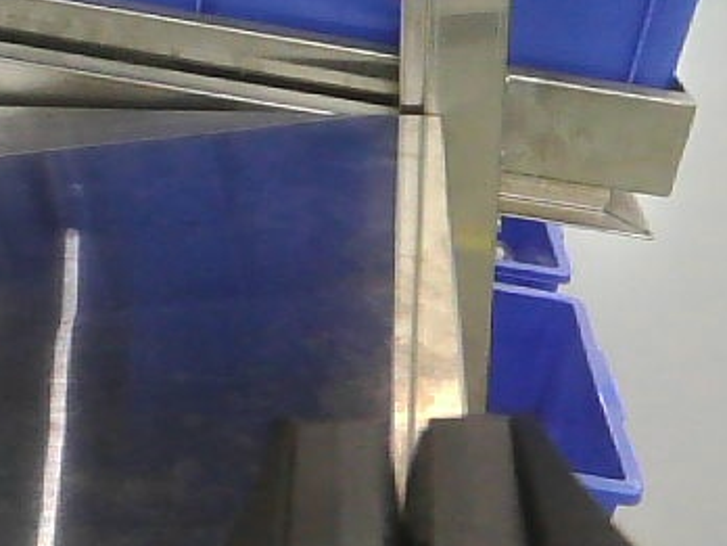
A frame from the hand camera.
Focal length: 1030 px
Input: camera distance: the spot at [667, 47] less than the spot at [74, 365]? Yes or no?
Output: No.
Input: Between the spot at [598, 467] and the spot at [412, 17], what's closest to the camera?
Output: The spot at [412, 17].
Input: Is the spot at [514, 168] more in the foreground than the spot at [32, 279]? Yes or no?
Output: No.
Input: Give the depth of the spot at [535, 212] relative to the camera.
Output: Approximately 728 mm.
